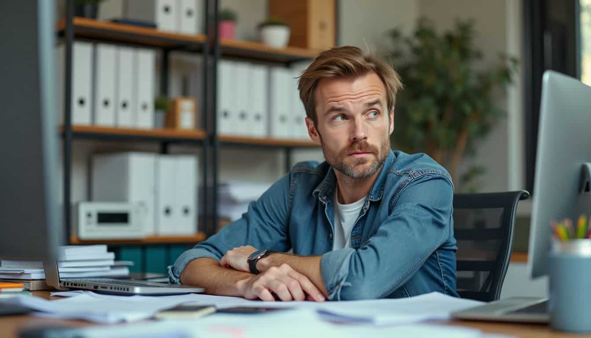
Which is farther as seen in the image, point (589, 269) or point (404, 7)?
point (404, 7)

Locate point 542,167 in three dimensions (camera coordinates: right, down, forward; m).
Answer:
(0.35, 0.00, 1.03)

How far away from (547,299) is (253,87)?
2539mm

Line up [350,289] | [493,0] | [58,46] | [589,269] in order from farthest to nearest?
[493,0] > [58,46] > [350,289] > [589,269]

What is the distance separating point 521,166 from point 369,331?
3588mm

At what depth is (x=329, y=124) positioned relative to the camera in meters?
1.79

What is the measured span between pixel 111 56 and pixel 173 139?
0.48m

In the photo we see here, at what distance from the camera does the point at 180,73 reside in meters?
3.74

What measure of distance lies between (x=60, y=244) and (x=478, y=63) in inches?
148

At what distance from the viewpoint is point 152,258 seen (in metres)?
3.29

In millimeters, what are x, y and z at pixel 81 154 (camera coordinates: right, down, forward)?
(-1018, -70, 3457)

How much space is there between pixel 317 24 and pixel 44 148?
3101mm

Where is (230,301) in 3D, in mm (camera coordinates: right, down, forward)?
(-115, 232, 1280)

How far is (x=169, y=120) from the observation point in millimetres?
3457

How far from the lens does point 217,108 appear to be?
3.48 meters

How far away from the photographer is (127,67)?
10.7 feet

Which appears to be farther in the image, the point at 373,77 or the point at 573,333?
the point at 373,77

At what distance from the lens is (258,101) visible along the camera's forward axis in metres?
3.65

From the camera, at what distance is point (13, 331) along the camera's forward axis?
932mm

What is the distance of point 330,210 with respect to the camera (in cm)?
178

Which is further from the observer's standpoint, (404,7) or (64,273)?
(404,7)

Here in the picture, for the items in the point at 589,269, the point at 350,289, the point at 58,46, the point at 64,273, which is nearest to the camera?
the point at 589,269

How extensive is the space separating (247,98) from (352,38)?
111cm
